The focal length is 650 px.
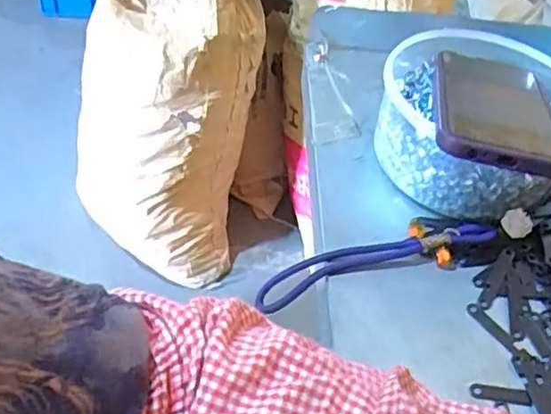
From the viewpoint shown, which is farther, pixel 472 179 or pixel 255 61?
pixel 255 61

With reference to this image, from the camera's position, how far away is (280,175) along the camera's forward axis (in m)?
1.606

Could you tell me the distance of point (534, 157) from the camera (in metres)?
0.372

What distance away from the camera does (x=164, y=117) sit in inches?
47.59

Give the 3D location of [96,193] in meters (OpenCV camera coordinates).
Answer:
(-0.397, -0.031, 1.478)

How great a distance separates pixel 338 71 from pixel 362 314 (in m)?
0.248

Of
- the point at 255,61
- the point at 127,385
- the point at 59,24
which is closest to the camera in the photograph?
the point at 127,385

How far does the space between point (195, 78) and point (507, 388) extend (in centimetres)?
94.0

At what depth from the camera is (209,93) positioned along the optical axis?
1.230 m

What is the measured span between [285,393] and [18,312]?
10.6cm

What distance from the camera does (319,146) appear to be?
1.629 feet

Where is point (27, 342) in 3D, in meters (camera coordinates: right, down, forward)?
(-0.085, 0.046, 0.227)

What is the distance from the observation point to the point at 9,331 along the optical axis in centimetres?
22.5

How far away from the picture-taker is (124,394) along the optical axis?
0.811ft

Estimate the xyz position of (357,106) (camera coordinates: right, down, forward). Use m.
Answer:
(0.069, -0.083, 0.540)

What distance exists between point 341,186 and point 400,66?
10.7 cm

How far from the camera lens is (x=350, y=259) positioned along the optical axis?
411 millimetres

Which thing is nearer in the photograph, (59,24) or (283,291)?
(283,291)

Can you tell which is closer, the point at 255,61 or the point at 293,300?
the point at 293,300

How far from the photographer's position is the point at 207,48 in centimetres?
118.3

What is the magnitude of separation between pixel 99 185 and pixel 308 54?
3.210 ft

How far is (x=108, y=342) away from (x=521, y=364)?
241 millimetres

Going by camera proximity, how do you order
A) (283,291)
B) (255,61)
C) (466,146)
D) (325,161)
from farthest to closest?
(255,61) → (325,161) → (283,291) → (466,146)
